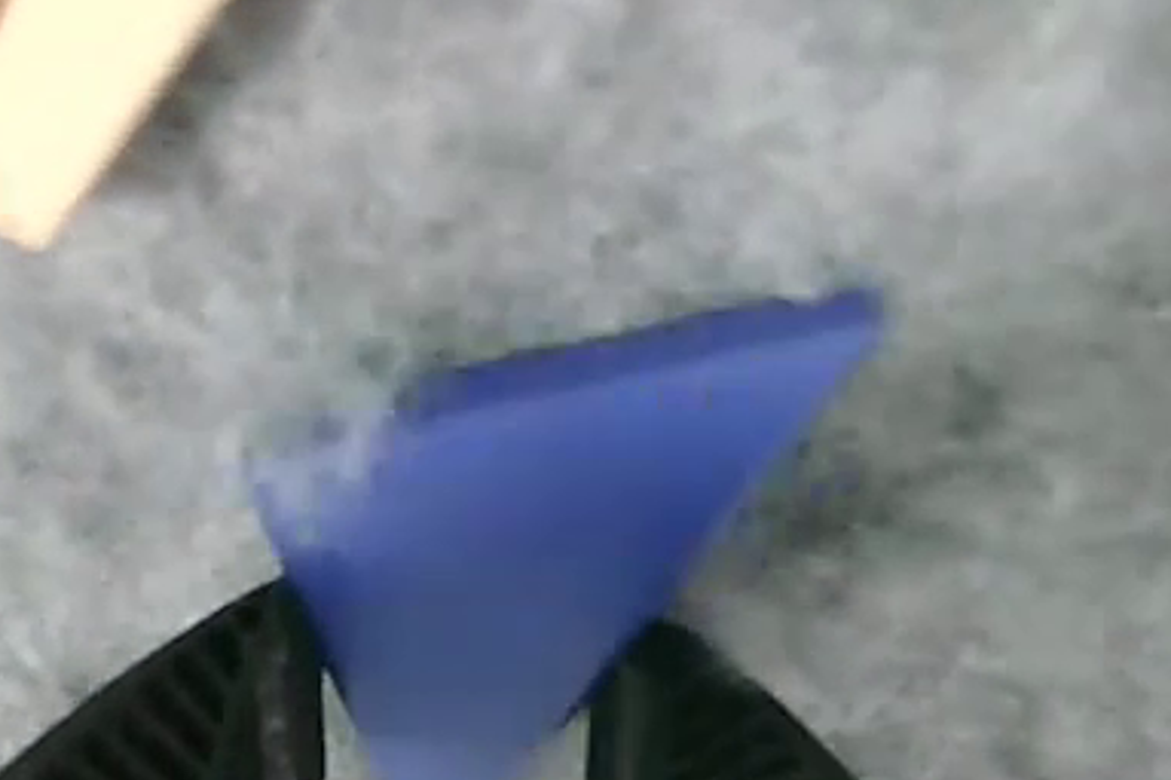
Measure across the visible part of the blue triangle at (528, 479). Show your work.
True size ~ 2.7 cm
Edge pixels: (416, 384), (673, 601)
Size in pixels = sqrt((673 - 416)**2 + (601 - 384)**2) = 336 px
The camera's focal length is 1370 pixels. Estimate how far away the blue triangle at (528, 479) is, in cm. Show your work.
Distance = focal length * true size / size in pixels = 1370 * 2.7 / 336 = 11.0 cm
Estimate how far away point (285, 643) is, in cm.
11.5
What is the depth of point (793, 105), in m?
0.091
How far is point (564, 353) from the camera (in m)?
0.105
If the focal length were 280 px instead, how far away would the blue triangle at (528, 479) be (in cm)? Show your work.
Distance = focal length * true size / size in pixels = 280 * 2.7 / 336 = 2.2 cm
